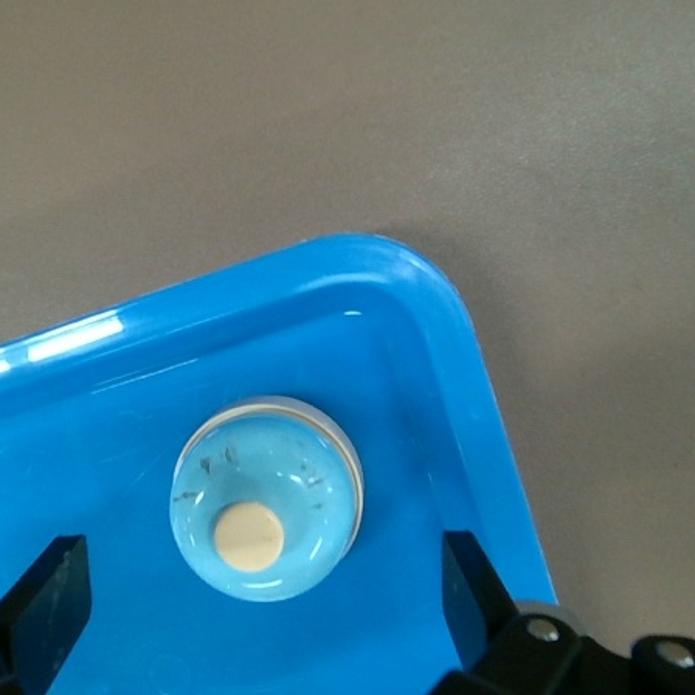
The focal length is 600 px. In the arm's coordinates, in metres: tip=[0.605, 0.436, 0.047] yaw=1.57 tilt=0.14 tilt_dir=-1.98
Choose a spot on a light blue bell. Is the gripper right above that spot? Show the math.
Light blue bell: pixel (266, 498)
Where the gripper would land: (267, 537)
Offset right in the picture ≈ -0.001 m
Offset up in the picture ≈ 0.010 m
Picture right, in the arm's axes = (cos(yaw), sin(yaw)) = (cos(1.57), sin(1.57)) = (0.001, 1.000)
Picture up, in the arm's axes = (-sin(yaw), cos(yaw)) = (-1.000, 0.001)
Move = offset right · picture right + offset up · picture up = -0.001 · (0.001, 1.000) + 0.010 · (-1.000, 0.001) = (-0.010, -0.001) m
Target = tip + move = (0.605, 0.436) + (-0.010, -0.001) = (0.595, 0.435) m
Length of the move = √((-0.010)² + (-0.001)²) = 0.010 m
Lined up (within 0.02 m)? 0.010 < 0.02, so yes
